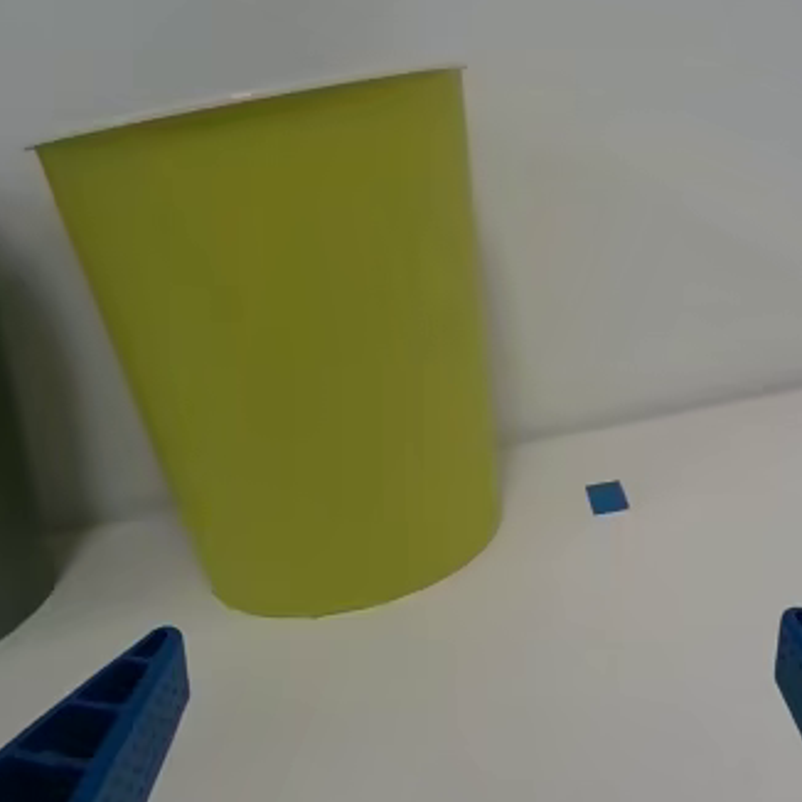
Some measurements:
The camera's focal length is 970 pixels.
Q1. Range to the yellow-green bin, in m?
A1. Somewhere near 0.407 m.

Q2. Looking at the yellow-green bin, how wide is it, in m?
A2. I'd estimate 0.172 m.

